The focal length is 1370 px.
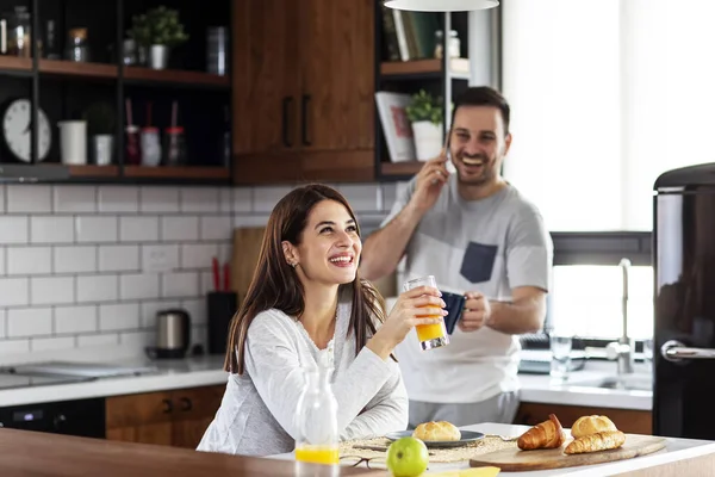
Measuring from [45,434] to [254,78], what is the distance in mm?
3175

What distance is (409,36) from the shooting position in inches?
199

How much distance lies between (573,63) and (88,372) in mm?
2063

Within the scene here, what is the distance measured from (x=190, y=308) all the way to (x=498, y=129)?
6.64 ft

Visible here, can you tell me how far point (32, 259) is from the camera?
204 inches

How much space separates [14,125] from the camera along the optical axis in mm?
5035

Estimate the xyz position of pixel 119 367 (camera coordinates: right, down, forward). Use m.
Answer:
(-0.86, 0.47, 4.98)

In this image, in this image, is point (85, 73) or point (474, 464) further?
point (85, 73)

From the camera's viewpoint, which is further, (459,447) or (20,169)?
(20,169)

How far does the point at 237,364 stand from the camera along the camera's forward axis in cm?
314

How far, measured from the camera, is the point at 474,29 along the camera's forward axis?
509 cm

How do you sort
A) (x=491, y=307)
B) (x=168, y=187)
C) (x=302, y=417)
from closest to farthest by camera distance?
1. (x=302, y=417)
2. (x=491, y=307)
3. (x=168, y=187)

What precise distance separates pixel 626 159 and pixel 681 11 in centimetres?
54

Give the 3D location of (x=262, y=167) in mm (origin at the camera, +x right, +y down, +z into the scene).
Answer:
(-384, -287, 5555)

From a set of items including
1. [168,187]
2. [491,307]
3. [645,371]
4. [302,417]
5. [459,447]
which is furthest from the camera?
[168,187]

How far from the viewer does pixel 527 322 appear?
407cm

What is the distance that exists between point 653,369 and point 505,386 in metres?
0.46

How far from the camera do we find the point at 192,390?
496cm

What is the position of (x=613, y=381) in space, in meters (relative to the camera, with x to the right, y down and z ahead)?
(0.88, 0.49, 4.70)

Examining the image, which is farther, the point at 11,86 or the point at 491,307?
the point at 11,86

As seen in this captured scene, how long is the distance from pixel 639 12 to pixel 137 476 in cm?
328

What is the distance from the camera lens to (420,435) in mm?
2879

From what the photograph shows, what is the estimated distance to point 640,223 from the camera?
4816 mm
